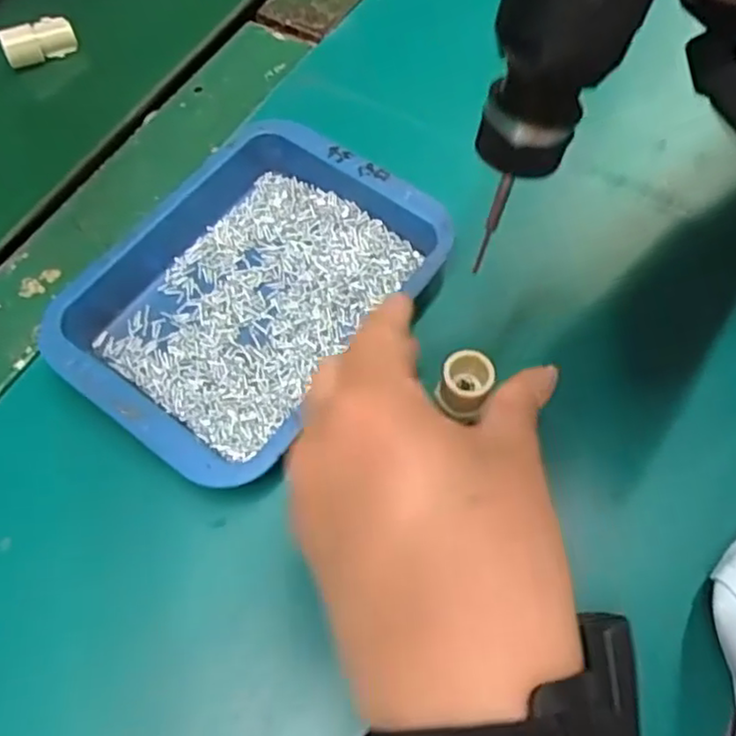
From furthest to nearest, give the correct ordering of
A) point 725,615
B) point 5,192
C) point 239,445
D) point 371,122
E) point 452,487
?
point 5,192, point 371,122, point 239,445, point 725,615, point 452,487

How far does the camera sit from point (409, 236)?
1.005ft

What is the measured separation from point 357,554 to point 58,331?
169 mm

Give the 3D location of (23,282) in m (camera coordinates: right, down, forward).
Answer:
(-0.160, -0.040, 0.311)

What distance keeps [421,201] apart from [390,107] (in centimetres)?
9.0

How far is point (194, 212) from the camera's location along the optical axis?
31.1cm

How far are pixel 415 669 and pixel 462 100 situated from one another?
294mm

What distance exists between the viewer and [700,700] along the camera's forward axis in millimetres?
235

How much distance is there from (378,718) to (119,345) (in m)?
0.20

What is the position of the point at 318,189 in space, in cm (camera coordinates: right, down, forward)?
(-2.4, -8.6, 32.2)

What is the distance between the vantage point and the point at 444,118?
1.172ft

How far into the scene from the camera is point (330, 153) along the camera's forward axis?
31.0 cm

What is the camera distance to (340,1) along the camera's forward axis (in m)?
0.39

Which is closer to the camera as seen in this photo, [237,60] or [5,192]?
[237,60]

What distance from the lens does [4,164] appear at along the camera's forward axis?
40.5 centimetres

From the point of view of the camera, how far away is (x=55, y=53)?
1.278 feet

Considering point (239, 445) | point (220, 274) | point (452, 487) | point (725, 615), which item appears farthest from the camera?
point (220, 274)

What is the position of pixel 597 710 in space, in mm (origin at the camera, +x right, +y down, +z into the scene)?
(54, 81, 159)

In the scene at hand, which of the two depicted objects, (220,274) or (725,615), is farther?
(220,274)

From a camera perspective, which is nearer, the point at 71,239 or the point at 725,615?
the point at 725,615

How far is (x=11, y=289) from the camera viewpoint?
31.1 centimetres

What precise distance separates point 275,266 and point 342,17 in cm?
17.6

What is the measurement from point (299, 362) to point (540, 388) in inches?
4.03
